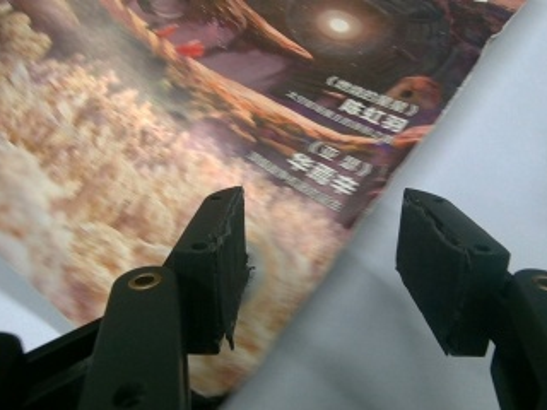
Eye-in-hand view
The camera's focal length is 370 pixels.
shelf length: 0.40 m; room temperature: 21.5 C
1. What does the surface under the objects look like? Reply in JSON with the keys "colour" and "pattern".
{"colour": "light grey", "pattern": "plain"}
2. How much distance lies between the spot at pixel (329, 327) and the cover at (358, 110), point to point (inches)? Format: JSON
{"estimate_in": 3.1}
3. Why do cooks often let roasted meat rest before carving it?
Resting helps the meat hold on to its juices, so less runs out when it is cut.
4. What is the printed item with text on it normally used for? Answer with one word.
Reading
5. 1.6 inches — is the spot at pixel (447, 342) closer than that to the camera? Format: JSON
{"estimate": false}
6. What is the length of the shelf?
The shelf is 0.40 m long.
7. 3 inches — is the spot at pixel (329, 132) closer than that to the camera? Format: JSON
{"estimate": false}
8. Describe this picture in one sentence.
Two black gripper fingers are held open above a colourful printed magazine or poster with Chinese text, which lies on a pale, plain surface.
